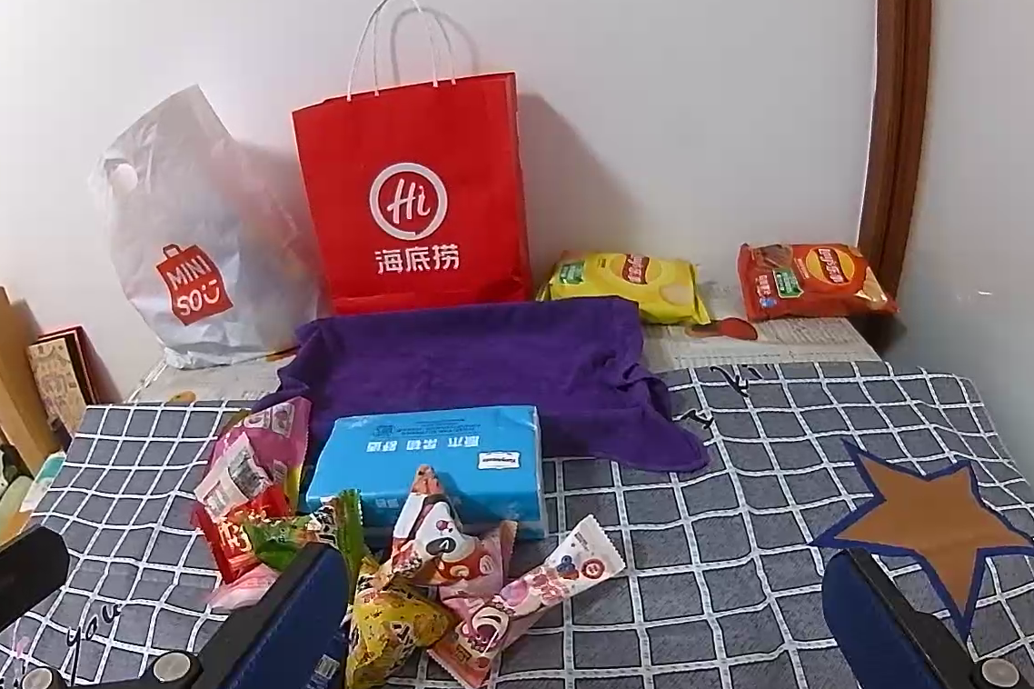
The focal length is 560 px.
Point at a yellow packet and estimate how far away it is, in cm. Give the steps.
Pixel: (658, 284)
Edges: (550, 278), (699, 294)
Size in the image = sqrt((699 - 550)^2 + (294 - 278)^2) = 150 px
Physical size: about 16.8 cm
Depth = focal length * physical size / size in the image = 560 * 16.8 / 150 = 62.7 cm
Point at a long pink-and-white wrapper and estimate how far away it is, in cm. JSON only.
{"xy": [582, 559], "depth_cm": 31.6}
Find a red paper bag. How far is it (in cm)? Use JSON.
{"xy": [411, 174], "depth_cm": 51.7}
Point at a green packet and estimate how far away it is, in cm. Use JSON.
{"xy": [274, 539], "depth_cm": 27.1}
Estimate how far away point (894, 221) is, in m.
0.65
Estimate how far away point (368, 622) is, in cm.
25.8
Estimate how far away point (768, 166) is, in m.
0.65
